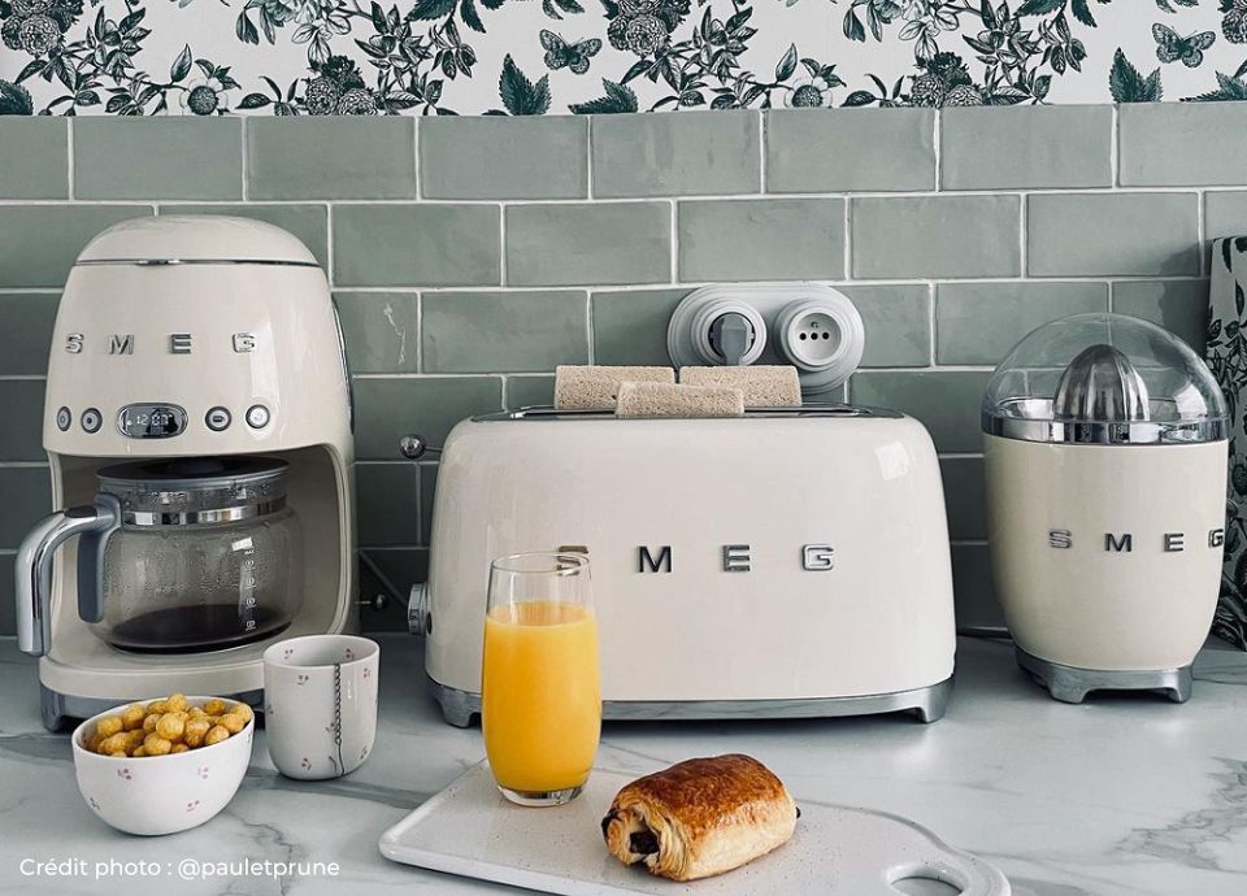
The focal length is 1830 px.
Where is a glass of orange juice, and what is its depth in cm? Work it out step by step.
Position in the image: (541, 677)
Edges: (541, 555), (541, 804)
Span in the image = 804 - 555 = 249 px
True span ≈ 15.4 cm
Distance from the camera = focal length * true span / span in the image = 1830 * 15.4 / 249 = 113.2 cm
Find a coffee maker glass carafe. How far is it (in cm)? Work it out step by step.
Position in the image: (188, 555)
Edges: (35, 578), (298, 534)
Span in the image = sqrt((298 - 35)^2 + (578 - 534)^2) = 267 px
True span ≈ 19.1 cm
Distance from the camera = focal length * true span / span in the image = 1830 * 19.1 / 267 = 130.9 cm
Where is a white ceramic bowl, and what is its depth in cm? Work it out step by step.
Position in the image: (161, 781)
Edges: (78, 787), (246, 773)
Span in the image = sqrt((246 - 78)^2 + (787 - 773)^2) = 169 px
True span ≈ 10.1 cm
Distance from the camera = focal length * true span / span in the image = 1830 * 10.1 / 169 = 109.4 cm
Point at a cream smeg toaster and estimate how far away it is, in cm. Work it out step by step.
Position in the image: (709, 557)
Edges: (433, 530), (951, 581)
Span in the image = sqrt((951 - 433)^2 + (581 - 530)^2) = 521 px
True span ≈ 35.8 cm
Distance from the camera = focal length * true span / span in the image = 1830 * 35.8 / 521 = 125.7 cm
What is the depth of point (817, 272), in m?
1.517
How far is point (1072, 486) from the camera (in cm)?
129.6
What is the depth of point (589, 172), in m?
1.511
